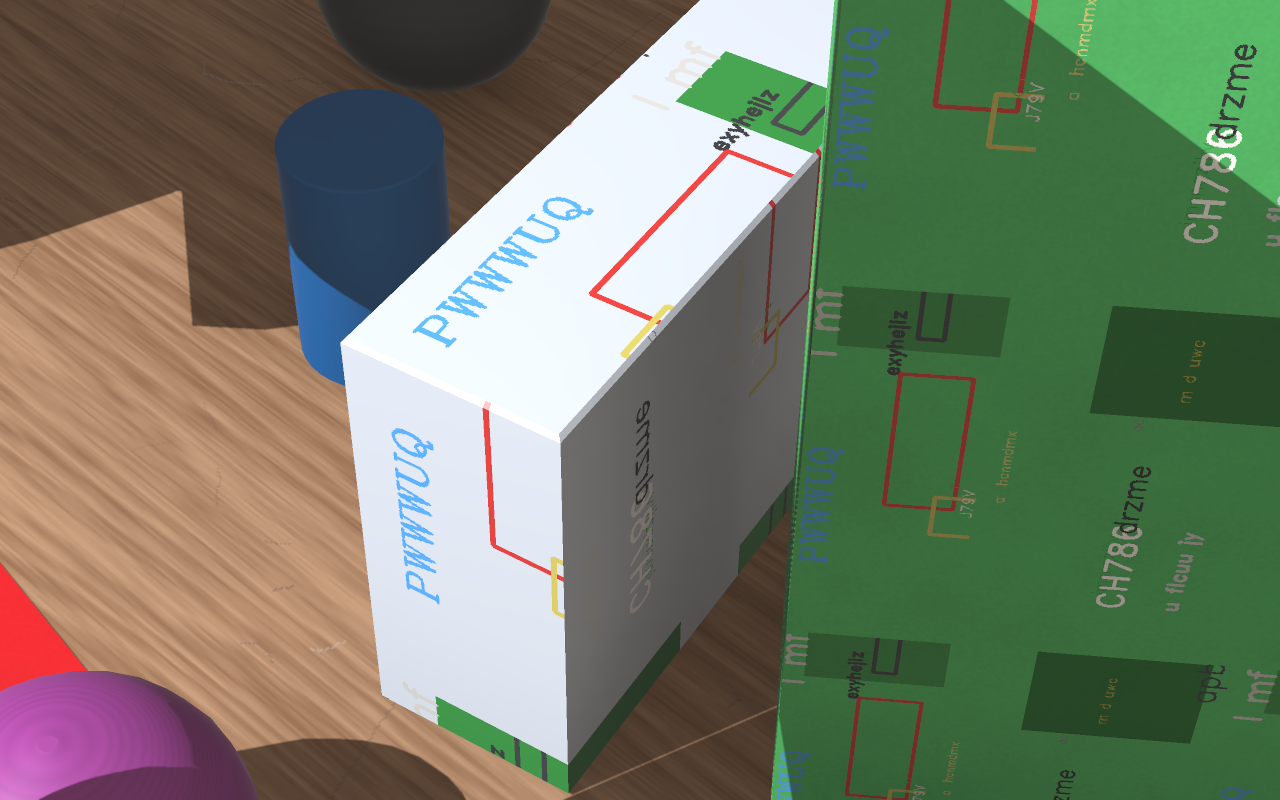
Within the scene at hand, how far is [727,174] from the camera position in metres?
0.369

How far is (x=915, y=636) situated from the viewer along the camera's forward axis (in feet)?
1.125

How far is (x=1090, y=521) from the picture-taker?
321 millimetres

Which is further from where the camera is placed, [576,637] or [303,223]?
[303,223]

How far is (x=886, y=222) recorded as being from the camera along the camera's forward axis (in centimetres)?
28.5

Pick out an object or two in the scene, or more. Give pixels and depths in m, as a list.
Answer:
- cylinder (357, 209): 0.425 m

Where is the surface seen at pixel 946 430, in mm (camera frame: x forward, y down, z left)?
(311, 4, -43)

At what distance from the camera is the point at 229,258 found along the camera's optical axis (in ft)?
1.603

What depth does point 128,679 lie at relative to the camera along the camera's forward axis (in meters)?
0.343

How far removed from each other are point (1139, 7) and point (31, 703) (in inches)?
7.51

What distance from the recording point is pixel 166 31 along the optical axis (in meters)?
0.549

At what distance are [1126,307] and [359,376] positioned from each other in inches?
4.71

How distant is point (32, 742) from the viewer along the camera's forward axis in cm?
32.5

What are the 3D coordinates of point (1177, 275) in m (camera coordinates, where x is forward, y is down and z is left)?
(0.287, -0.016, -0.070)

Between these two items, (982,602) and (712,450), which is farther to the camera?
(712,450)

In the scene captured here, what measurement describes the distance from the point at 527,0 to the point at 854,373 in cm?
22.5

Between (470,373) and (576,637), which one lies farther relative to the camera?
(576,637)

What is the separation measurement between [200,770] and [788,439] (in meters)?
0.136
